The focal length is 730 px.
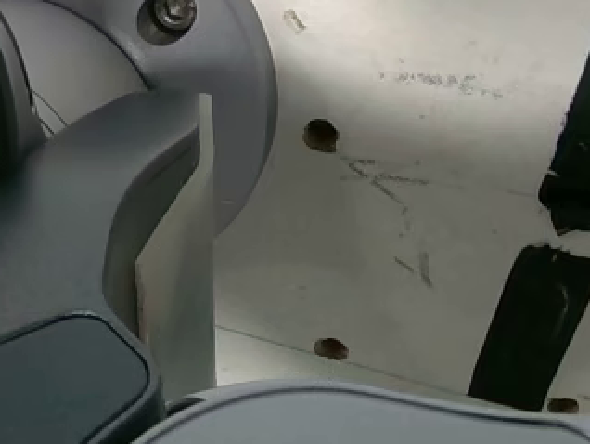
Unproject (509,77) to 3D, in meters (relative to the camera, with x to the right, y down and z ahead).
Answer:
(0.044, -0.030, 0.158)

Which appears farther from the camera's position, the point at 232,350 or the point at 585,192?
the point at 232,350

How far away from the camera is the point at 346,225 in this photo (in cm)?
18.7

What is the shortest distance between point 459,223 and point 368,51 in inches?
1.91

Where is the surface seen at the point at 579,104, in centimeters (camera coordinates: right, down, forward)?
(5.8, -2.4, 15.8)

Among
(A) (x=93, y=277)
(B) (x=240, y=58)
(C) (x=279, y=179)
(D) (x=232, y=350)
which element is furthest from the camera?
(D) (x=232, y=350)

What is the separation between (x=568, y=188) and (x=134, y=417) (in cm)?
13.0

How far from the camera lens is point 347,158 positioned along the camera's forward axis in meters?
0.176

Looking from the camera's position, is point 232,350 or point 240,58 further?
point 232,350

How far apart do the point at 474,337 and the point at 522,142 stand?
0.058 metres

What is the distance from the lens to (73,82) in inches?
6.02

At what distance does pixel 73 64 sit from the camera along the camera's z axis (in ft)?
0.506

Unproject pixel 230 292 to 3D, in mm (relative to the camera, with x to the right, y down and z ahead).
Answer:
(-19, 20, 208)

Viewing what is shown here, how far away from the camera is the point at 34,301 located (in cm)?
7.5

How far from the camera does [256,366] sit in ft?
0.731

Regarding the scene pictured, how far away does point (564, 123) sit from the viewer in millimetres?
161

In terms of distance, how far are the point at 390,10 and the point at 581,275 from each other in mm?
79

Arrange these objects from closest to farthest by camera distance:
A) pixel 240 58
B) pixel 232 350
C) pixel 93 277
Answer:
pixel 93 277 → pixel 240 58 → pixel 232 350

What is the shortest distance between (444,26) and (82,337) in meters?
0.111

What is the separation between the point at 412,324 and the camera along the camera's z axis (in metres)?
0.202

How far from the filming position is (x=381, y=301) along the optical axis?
0.653 ft

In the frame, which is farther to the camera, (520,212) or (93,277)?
(520,212)

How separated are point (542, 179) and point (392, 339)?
0.203ft
